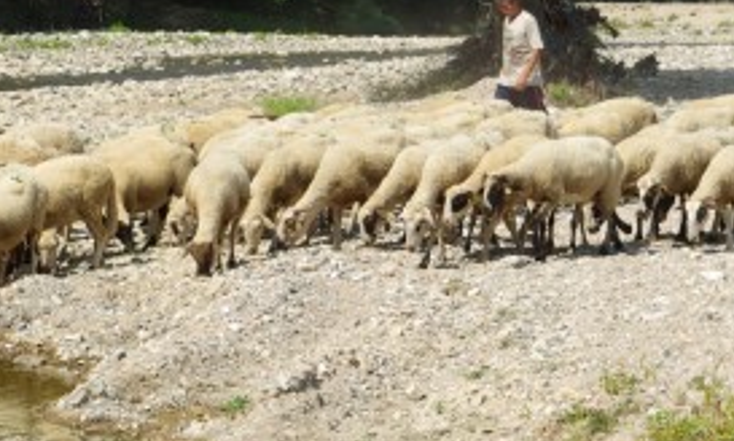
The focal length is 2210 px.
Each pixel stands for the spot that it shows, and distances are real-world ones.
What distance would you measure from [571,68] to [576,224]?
18149 mm

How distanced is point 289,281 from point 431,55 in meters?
35.5

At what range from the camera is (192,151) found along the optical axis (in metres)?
22.6

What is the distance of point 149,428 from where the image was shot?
15433 mm

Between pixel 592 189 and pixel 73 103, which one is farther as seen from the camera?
pixel 73 103

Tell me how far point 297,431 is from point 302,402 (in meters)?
0.42

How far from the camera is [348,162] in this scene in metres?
20.8

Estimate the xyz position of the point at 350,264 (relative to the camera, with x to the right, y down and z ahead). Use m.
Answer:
(-0.14, 0.38, 19.16)

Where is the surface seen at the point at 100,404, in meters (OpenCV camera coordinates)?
(-1.92, 1.33, 15.87)

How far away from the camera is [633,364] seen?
15.0m

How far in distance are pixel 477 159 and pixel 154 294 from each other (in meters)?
3.20

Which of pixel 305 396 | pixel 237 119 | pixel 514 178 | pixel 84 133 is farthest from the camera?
pixel 84 133

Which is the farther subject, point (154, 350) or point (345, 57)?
point (345, 57)

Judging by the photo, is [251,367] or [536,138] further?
[536,138]

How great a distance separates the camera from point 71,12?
237 feet

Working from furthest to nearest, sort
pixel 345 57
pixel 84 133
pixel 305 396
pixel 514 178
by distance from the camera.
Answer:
pixel 345 57 > pixel 84 133 > pixel 514 178 > pixel 305 396

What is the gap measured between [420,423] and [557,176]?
4.81 m

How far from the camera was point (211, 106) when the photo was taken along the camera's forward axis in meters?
36.9

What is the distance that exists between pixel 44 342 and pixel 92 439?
3475 millimetres

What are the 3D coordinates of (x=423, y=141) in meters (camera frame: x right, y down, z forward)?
(0.55, -0.78, 21.75)

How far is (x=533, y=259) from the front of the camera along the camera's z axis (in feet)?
63.6

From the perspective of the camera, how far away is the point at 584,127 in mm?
22861

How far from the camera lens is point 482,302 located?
57.4 feet
